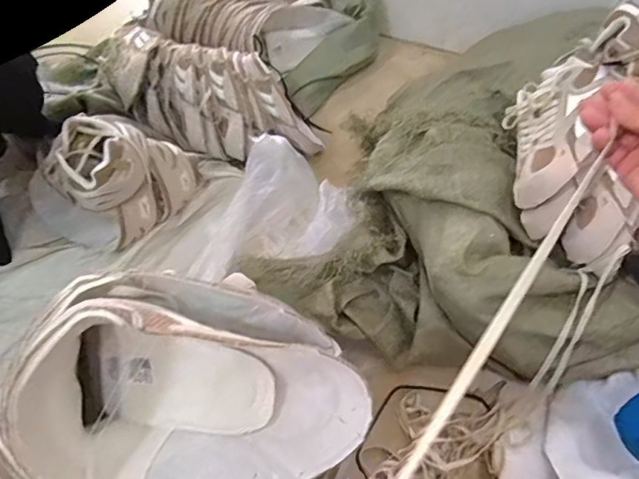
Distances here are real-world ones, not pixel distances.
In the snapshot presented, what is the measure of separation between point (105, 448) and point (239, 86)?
0.78 m

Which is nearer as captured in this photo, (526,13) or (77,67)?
(526,13)

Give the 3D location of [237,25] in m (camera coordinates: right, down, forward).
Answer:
(-0.186, -0.485, 1.112)

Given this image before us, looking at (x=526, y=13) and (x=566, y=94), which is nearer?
(x=566, y=94)

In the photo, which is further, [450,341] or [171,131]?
[171,131]

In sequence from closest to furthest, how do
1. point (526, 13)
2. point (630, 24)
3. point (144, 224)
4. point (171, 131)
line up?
point (630, 24)
point (144, 224)
point (171, 131)
point (526, 13)

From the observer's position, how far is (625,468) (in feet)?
2.13

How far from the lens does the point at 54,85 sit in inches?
45.95

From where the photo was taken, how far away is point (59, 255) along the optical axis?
969mm

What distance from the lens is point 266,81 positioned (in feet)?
3.30

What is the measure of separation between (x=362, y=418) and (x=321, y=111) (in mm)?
928

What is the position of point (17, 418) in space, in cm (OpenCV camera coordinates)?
(-19.4, 11.5, 31.5)

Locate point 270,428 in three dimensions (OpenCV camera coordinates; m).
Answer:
(-0.037, 0.145, 0.376)

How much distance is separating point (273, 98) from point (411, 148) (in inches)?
12.39

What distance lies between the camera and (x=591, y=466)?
2.154 feet

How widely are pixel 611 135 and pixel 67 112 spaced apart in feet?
3.49

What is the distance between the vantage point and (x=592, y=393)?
750mm

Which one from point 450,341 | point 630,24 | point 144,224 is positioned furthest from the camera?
point 144,224

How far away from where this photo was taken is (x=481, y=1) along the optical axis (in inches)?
45.09

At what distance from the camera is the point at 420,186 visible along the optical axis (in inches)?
29.55

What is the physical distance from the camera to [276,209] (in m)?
0.95

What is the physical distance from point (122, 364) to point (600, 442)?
0.65m

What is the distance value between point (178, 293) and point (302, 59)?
892mm
